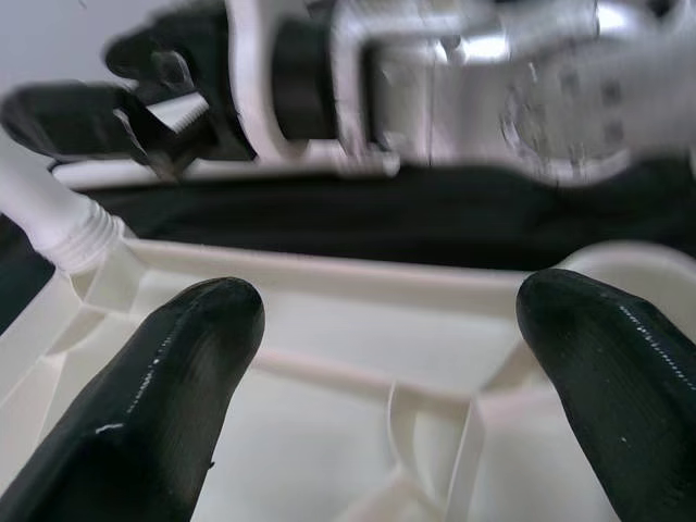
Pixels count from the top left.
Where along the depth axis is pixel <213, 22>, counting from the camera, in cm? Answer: 14.0
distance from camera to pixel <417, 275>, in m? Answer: 0.194
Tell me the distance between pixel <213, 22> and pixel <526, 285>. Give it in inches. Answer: 4.9
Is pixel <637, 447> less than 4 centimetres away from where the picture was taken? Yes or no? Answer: no
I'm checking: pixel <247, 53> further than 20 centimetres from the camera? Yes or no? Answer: no
